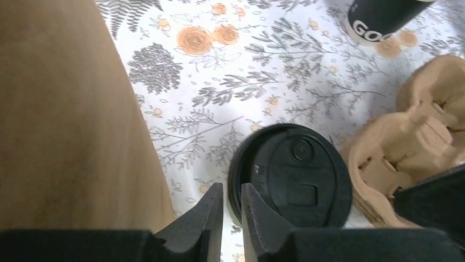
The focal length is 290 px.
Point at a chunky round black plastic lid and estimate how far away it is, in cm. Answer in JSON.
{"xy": [288, 160], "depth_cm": 18.7}
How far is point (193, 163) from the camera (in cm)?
30.2
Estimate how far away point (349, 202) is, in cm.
19.0
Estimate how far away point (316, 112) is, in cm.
34.5
